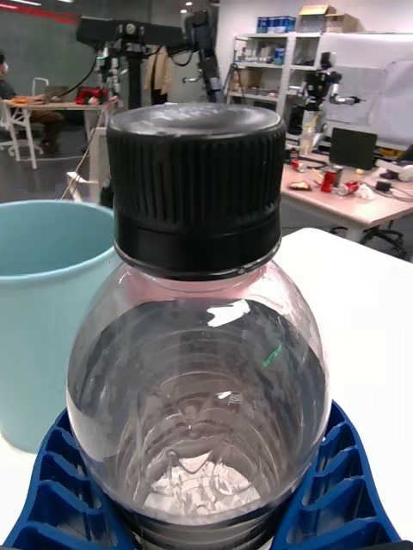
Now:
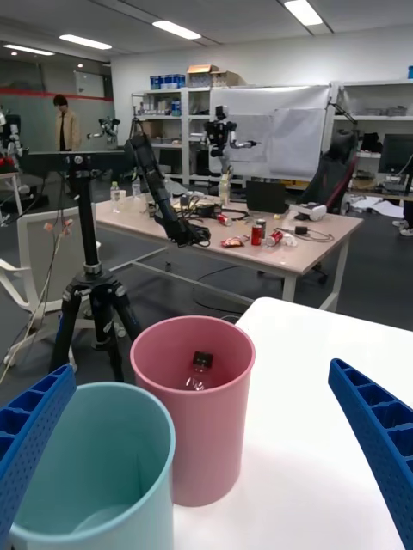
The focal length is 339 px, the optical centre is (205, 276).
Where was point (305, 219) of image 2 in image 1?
[393, 178]
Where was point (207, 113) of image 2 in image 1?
[312, 63]
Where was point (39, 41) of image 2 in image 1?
out of view
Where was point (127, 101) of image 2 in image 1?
[229, 45]
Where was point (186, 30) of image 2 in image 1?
out of view
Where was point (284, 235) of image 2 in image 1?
[360, 186]
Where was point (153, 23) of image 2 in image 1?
out of view
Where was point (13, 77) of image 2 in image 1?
[122, 11]
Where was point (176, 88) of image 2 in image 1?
[284, 33]
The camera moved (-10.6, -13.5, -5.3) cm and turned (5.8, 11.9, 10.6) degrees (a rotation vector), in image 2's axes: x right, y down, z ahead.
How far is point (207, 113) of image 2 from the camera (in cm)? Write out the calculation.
Same point in image 1: (312, 63)
Lens distortion: small
With the camera's turn undone = (312, 63) rotated by (-5.8, -11.9, -10.6) degrees = (201, 105)
Shift in y = 105 - 113 = -8 px, too small to triangulate
Depth by eye ≈ 683.0 cm
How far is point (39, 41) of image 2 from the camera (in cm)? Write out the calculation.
Same point in image 1: out of view, so can't triangulate
Depth by eye ≈ 609.0 cm
